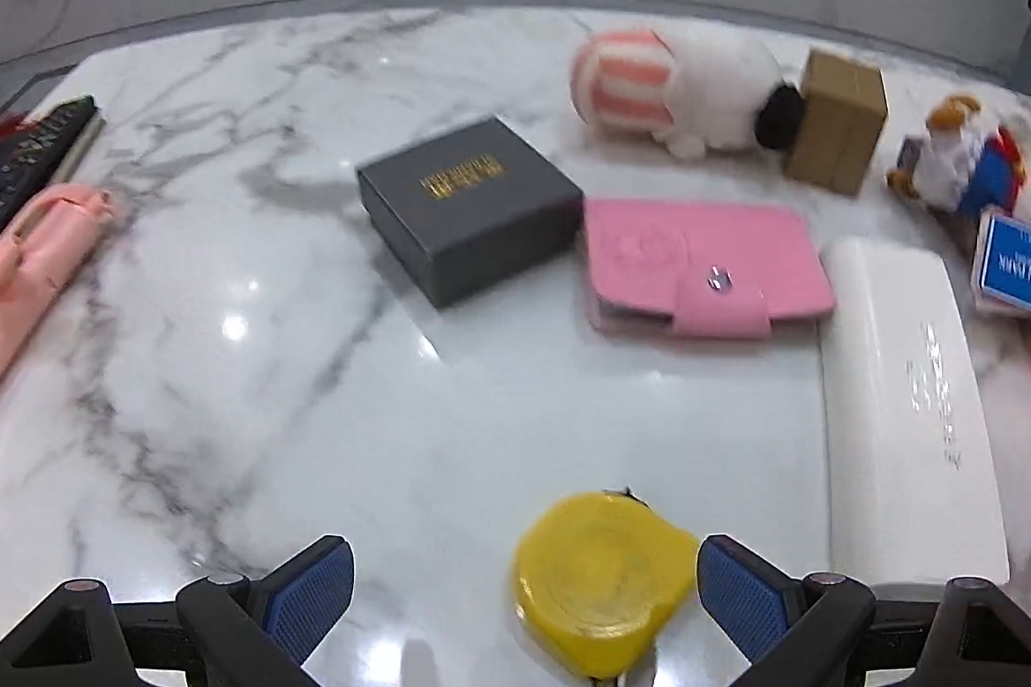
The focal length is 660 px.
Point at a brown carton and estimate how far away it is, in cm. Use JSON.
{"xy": [844, 120], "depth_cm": 28.0}
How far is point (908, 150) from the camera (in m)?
0.32
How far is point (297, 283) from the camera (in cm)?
27.6
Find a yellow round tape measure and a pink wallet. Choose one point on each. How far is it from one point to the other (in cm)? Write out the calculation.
Yellow round tape measure: at (604, 570), depth ≈ 18.3 cm
Pink wallet: at (673, 267), depth ≈ 25.0 cm
Difference in the image plane ≈ 10.6 cm
Depth difference = 25.0 - 18.3 = 6.7 cm
Straight-line distance = √(difference in the image plane² + depth difference²) = √(10.6² + 6.7²) = 12.5 cm
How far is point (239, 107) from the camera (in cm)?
37.4
